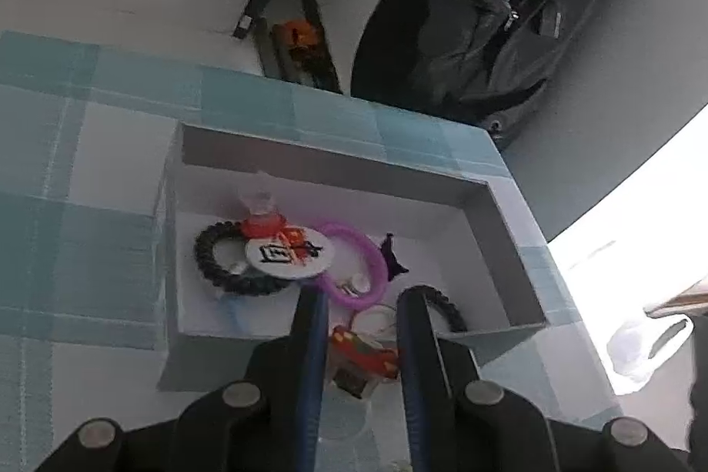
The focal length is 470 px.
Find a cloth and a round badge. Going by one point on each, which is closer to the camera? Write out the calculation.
Cloth: at (25, 309), depth ≈ 15.9 cm
Round badge: at (295, 253), depth ≈ 21.9 cm
Compare the depths: 15.9 < 21.9
Closer to the camera: cloth
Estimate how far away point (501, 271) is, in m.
0.257
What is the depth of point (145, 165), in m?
0.241
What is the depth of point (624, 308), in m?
0.611
